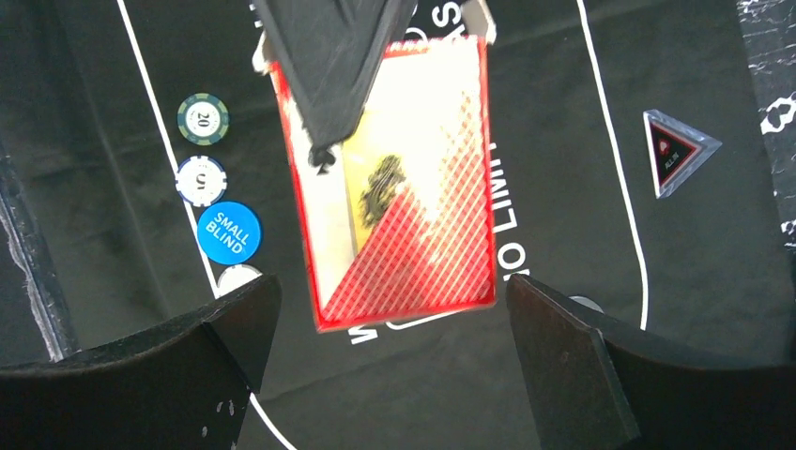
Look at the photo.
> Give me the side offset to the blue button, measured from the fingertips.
Approximately 13.1 centimeters left.
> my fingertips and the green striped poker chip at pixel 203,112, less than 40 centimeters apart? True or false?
true
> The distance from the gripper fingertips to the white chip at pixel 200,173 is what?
Looks like 23.7 centimeters.
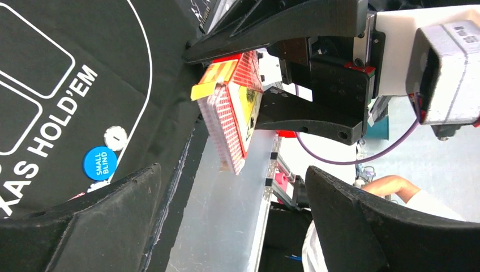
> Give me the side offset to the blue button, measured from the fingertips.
Approximately 19.7 centimeters left.
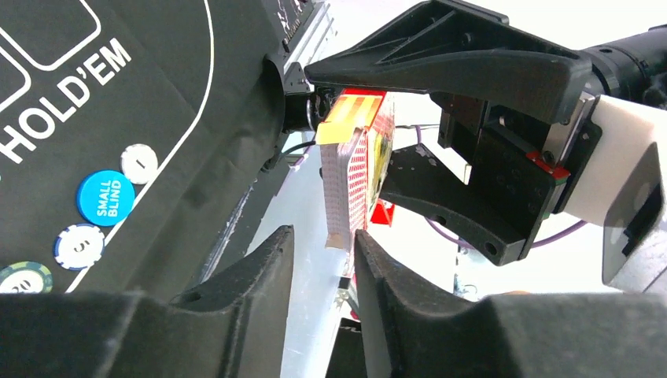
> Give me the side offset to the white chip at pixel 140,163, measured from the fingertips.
Approximately 18.2 centimeters left.
